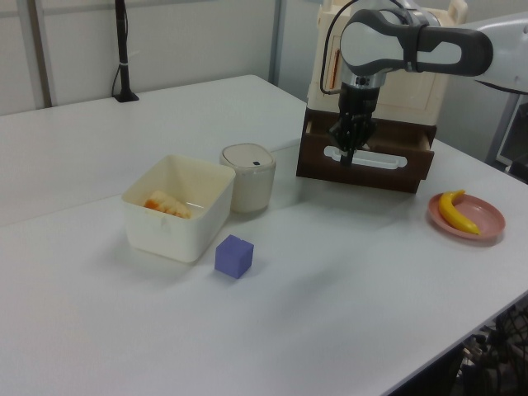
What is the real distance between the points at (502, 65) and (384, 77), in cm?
29.9
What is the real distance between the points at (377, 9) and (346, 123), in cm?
21.9
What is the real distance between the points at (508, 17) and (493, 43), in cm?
4.4
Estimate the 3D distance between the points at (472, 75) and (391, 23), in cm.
15.4
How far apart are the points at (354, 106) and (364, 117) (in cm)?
5.6
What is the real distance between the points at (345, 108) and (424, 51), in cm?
27.8
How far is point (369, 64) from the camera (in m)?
0.782
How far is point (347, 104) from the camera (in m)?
0.964
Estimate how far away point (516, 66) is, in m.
0.644
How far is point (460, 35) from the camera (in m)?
0.664
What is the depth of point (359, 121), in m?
1.002
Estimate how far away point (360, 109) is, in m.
0.958
